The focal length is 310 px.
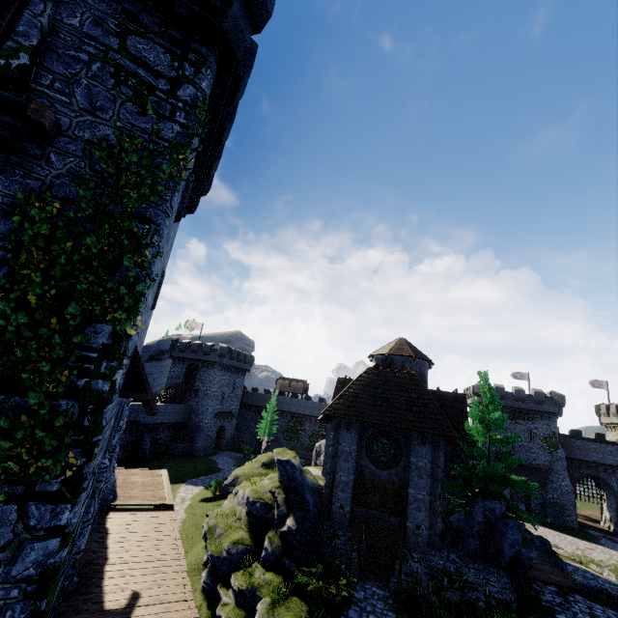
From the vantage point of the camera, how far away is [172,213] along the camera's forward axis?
7.80 m

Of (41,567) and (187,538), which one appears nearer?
(41,567)

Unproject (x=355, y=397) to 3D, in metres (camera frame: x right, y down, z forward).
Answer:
(2.78, 5.24, 18.33)

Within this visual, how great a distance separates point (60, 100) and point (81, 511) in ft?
27.8

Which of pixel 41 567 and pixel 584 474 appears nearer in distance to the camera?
pixel 41 567

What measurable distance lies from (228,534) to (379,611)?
27.0ft

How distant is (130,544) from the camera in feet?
31.9

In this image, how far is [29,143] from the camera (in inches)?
236

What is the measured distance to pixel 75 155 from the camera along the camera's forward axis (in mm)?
6312

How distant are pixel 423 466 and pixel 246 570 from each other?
32.4 ft

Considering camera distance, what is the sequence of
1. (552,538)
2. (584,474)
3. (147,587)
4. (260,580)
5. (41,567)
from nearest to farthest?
(41,567) → (147,587) → (260,580) → (552,538) → (584,474)

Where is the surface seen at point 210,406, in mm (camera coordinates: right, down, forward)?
(-15958, 15801, 50312)

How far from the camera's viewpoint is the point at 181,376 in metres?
53.3

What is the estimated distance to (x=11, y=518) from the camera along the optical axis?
4.98 metres

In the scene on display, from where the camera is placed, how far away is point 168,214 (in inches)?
285

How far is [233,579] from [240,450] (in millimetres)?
43720

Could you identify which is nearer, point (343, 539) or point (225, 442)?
point (343, 539)

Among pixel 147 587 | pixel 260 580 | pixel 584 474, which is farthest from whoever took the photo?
pixel 584 474

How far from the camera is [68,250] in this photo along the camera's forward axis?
5.79 meters

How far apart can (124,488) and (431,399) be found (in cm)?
1582

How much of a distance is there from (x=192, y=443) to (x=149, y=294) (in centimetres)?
4746

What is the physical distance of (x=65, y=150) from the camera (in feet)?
20.5

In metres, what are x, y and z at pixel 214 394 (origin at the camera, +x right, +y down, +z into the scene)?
(-15.59, 14.15, 51.16)
